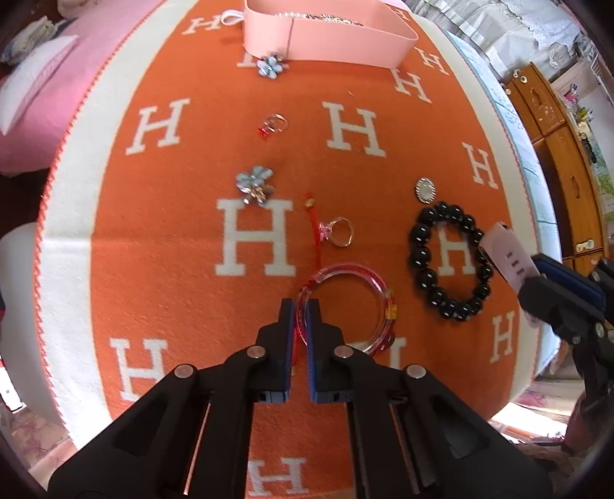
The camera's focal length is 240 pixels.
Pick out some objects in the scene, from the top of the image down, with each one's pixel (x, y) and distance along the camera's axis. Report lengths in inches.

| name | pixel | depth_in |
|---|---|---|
| blue flower hair clip | [269, 66] | 6.0 |
| silver ring | [274, 123] | 6.0 |
| blue flower hair clip | [253, 184] | 5.1 |
| silver ring | [425, 190] | 6.2 |
| black bead bracelet | [419, 258] | 5.5 |

